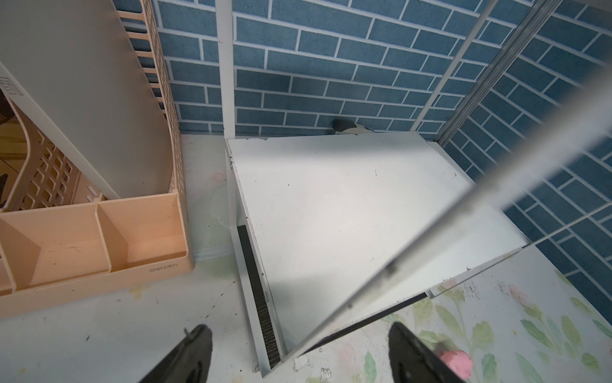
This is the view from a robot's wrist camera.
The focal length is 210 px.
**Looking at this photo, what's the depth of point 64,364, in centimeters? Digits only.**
22.4

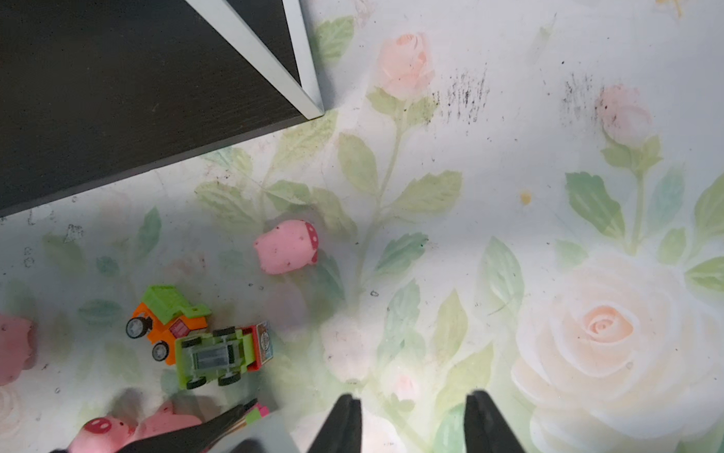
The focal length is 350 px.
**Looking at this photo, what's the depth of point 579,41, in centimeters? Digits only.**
23.1

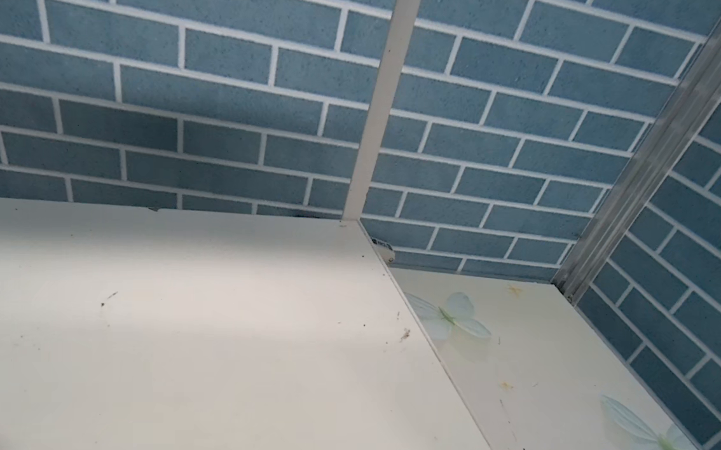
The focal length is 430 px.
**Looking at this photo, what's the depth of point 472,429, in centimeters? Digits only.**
14.8

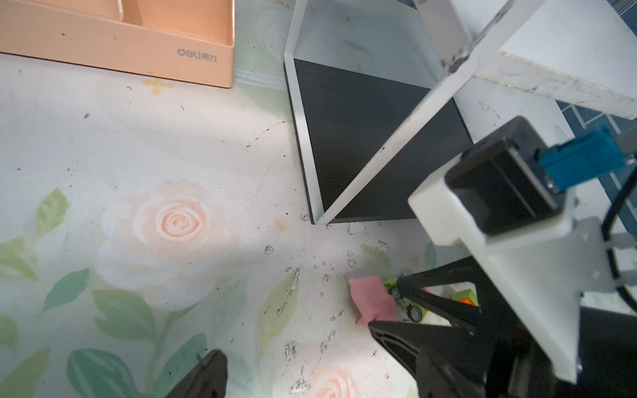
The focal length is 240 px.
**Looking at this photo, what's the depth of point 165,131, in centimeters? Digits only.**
21.6

